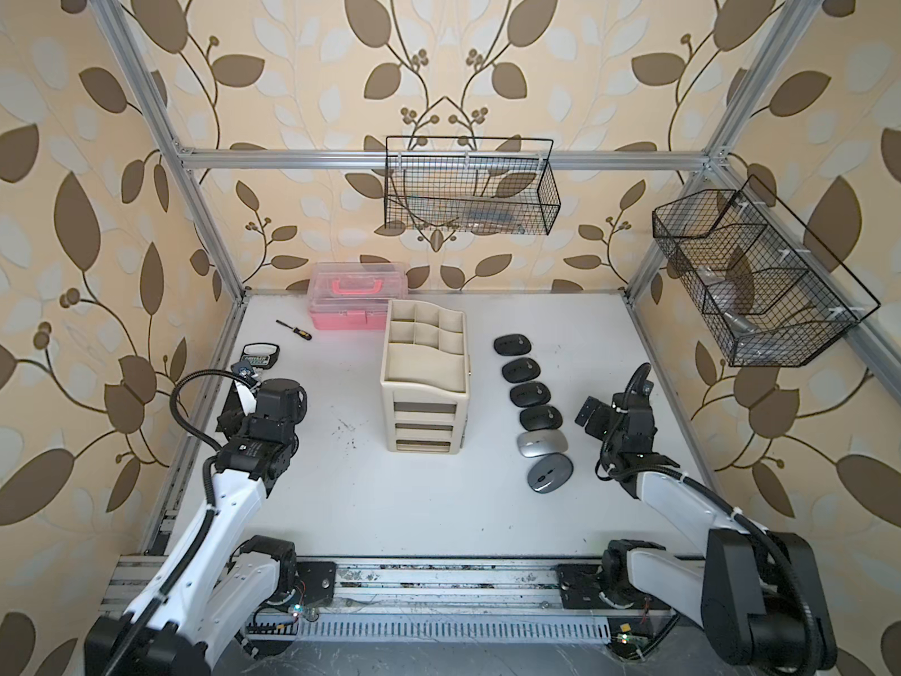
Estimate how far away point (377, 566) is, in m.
0.777
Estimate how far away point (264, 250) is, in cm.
116.6
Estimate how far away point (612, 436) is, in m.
0.703
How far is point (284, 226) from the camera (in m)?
1.097
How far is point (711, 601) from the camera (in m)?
0.445
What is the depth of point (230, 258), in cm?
118.3
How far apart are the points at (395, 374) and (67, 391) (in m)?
0.535
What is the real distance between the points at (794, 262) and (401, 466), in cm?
81.5
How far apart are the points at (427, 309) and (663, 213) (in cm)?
53.6
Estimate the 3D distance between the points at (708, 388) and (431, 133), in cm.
86.3
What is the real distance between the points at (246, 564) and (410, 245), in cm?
82.6
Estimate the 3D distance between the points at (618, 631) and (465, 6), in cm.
113.0
